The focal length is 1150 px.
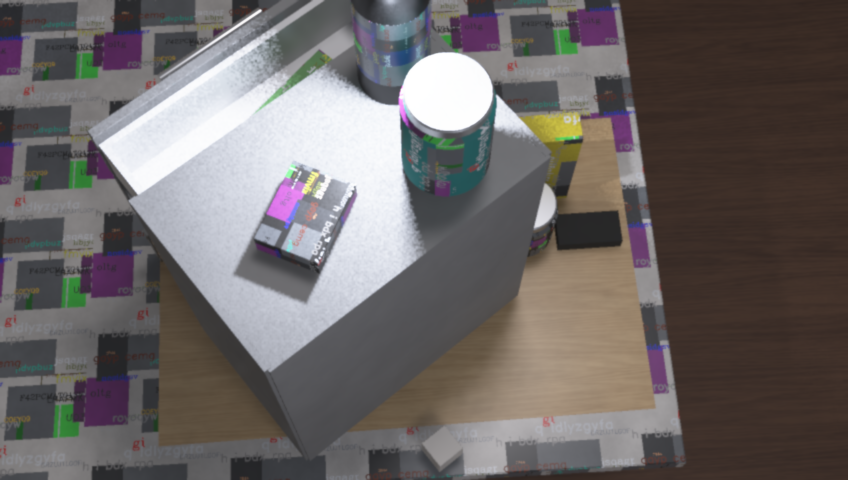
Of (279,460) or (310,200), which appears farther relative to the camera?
(279,460)

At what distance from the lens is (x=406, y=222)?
1.130 m

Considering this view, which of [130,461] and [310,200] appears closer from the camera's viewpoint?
[310,200]

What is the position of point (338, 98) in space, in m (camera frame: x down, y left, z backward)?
(-0.146, 0.088, -1.182)

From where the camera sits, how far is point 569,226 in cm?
156.5

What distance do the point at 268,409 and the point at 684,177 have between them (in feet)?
4.422

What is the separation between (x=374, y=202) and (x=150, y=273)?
0.539 m

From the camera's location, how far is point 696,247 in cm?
243.4

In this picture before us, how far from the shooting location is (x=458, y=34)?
170.4cm

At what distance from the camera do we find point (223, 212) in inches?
44.63

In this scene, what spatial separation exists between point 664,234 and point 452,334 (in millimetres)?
1098

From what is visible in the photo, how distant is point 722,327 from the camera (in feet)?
7.768

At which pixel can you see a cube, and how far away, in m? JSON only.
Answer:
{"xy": [442, 448], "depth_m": 1.435}

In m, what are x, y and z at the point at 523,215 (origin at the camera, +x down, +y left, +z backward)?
(-0.027, -0.109, -1.257)

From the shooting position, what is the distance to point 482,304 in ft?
4.758

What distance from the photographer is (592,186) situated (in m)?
1.611

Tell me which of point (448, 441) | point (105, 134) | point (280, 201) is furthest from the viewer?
point (448, 441)

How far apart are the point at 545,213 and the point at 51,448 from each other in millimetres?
704
